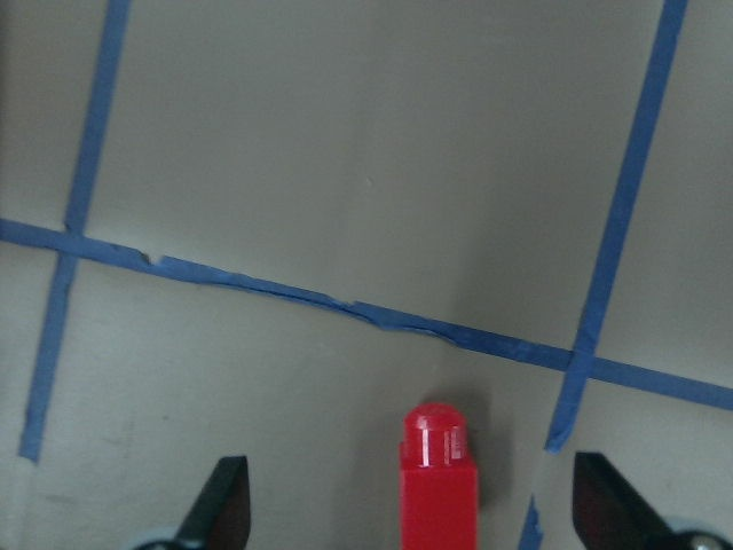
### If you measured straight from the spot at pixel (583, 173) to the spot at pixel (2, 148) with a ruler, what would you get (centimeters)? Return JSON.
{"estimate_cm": 25.7}

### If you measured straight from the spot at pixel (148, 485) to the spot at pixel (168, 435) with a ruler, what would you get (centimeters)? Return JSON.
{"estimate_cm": 2.6}

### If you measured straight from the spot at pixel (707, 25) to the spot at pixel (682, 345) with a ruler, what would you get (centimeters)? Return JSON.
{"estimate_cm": 13.8}

